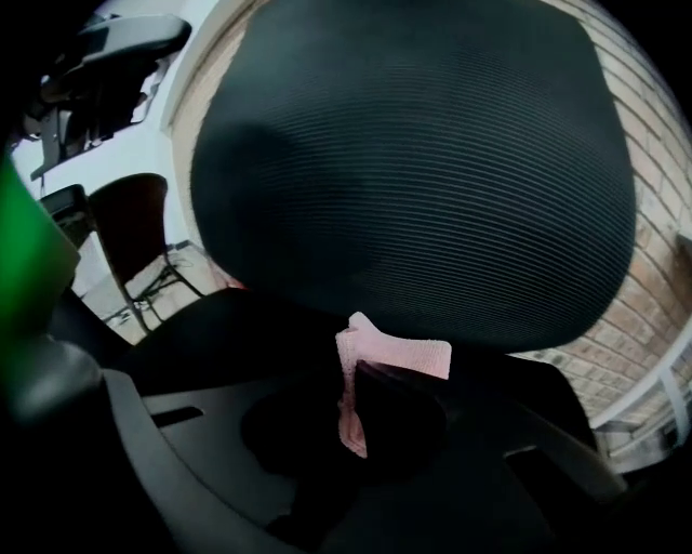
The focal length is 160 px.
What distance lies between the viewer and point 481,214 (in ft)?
0.33
